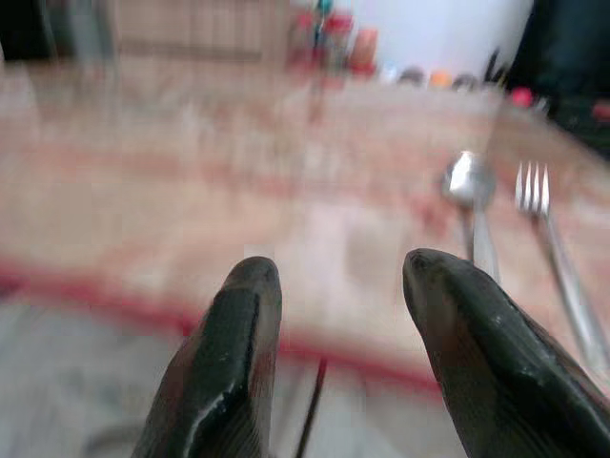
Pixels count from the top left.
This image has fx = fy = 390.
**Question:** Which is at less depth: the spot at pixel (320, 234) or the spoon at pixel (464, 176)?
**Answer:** The spot at pixel (320, 234) is in front.

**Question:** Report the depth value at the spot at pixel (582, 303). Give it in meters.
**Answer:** Roughly 0.18 meters from the viewpoint.

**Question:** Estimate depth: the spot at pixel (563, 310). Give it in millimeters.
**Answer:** Looks like 174 millimeters.

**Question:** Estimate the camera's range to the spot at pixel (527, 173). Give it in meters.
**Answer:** Somewhere near 0.31 meters.

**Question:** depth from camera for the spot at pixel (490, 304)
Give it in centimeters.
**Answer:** Its depth is about 7 centimeters.

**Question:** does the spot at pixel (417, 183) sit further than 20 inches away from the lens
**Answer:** no

